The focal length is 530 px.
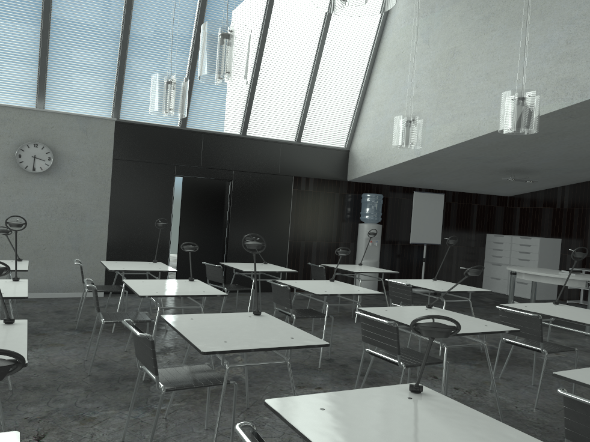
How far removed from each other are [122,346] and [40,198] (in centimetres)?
316

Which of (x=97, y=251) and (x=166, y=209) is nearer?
(x=97, y=251)

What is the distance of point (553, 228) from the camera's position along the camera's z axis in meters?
10.3

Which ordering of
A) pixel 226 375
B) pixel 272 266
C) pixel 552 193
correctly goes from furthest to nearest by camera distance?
pixel 552 193 → pixel 272 266 → pixel 226 375

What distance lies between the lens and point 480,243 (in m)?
11.0

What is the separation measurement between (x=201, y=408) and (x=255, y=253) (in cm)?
117

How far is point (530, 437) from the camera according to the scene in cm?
173

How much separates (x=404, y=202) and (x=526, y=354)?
4.80m

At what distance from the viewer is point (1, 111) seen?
6902 millimetres

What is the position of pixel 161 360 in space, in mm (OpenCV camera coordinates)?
(-1159, 1208, 4616)

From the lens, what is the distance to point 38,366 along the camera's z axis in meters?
4.23

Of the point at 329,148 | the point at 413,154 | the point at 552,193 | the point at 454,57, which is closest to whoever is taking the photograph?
the point at 454,57

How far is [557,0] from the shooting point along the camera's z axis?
19.5 feet

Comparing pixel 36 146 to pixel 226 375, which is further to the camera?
pixel 36 146

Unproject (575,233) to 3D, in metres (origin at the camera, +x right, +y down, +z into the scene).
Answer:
(5.19, 0.24, 9.90)

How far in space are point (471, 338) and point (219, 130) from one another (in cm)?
583

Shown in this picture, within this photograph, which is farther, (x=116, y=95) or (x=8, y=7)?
(x=116, y=95)

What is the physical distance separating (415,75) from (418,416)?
6.96 metres

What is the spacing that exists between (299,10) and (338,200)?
10.5 feet

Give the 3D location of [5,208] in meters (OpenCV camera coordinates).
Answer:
(-3.78, -0.16, 6.94)

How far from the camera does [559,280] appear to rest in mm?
7033

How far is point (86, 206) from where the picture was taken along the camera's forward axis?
7391mm

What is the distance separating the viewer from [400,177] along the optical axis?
925 cm
